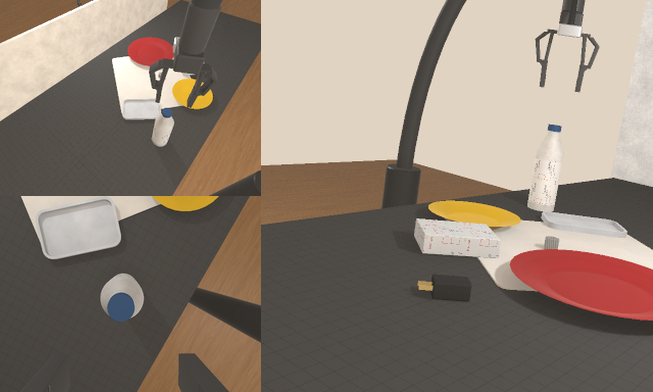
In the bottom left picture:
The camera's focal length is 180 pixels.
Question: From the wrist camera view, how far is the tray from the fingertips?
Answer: 0.322 m

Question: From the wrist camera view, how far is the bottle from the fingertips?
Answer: 0.085 m

